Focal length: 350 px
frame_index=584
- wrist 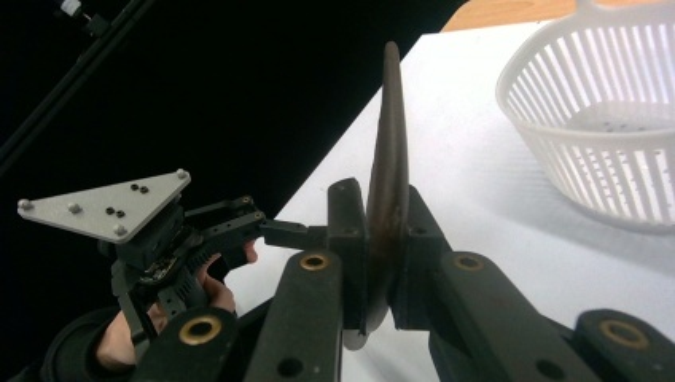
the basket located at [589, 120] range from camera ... 27.3 cm
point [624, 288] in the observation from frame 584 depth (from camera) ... 20.4 cm
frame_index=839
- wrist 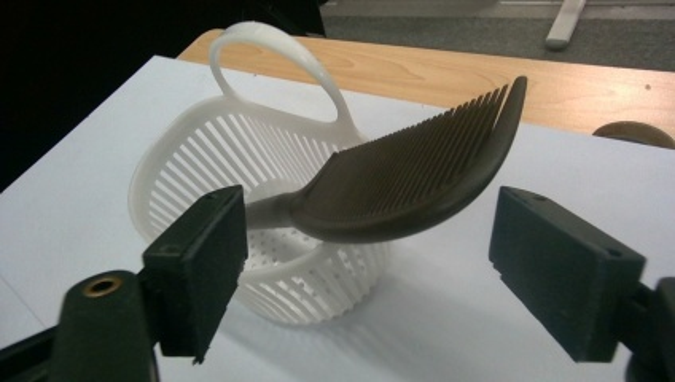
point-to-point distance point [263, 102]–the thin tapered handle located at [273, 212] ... 20.8 cm
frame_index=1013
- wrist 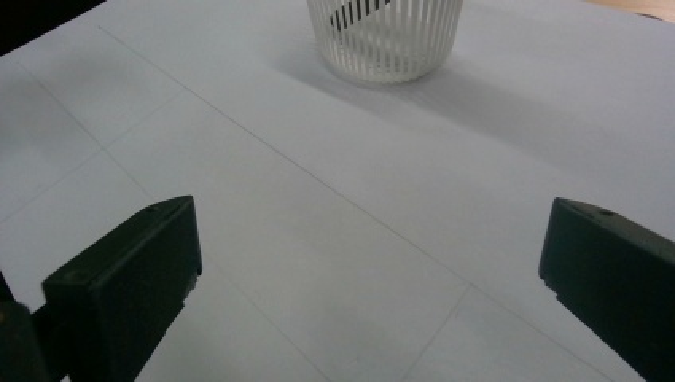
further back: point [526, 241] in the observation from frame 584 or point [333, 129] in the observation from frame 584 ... point [333, 129] in the observation from frame 584
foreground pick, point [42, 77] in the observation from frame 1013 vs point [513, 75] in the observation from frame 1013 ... point [513, 75] in the observation from frame 1013
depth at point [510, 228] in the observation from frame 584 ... 27.3 cm
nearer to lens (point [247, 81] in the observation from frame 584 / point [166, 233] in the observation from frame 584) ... point [166, 233] in the observation from frame 584
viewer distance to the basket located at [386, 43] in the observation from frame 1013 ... 26.0 cm
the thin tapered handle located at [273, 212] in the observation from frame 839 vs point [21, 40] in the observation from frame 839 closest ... the thin tapered handle located at [273, 212] in the observation from frame 839
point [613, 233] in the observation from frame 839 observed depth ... 19.7 cm
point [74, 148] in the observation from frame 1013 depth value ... 30.9 cm
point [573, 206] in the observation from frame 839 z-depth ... 21.2 cm
